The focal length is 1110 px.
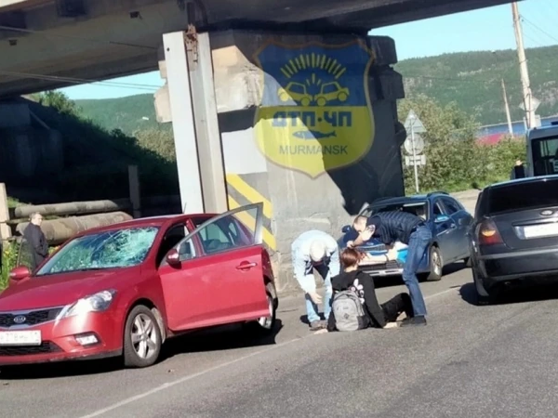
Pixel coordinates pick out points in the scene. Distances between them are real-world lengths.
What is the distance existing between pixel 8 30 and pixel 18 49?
59.0 inches

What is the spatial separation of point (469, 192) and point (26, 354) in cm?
3283

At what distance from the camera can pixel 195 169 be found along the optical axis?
19.1 meters

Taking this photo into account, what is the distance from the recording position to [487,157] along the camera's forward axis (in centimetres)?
4872

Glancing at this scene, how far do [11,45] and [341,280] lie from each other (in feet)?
46.4

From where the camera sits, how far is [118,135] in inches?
1716

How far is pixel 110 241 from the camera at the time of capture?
39.6ft

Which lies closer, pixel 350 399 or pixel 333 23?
pixel 350 399

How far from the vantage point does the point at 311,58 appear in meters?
21.2

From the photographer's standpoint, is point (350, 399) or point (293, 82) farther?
point (293, 82)

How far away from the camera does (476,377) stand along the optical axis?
8.80m

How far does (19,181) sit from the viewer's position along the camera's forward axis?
35.6 metres

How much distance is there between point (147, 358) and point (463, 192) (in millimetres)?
32192

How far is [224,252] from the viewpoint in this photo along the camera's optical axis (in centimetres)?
1190

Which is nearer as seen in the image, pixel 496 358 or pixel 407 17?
pixel 496 358

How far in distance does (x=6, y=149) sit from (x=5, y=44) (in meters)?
11.5

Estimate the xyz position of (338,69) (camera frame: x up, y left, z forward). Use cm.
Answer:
(277, -117, 2203)

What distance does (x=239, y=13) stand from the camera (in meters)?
19.6

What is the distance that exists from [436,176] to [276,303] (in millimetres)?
34075

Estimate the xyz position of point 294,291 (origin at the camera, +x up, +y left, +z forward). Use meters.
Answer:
(-1.46, -0.27, 19.74)

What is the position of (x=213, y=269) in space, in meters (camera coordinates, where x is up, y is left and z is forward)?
(-0.64, 0.68, 11.57)

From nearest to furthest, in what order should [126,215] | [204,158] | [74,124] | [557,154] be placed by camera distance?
1. [204,158]
2. [557,154]
3. [126,215]
4. [74,124]

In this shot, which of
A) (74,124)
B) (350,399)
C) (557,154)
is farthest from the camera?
(74,124)
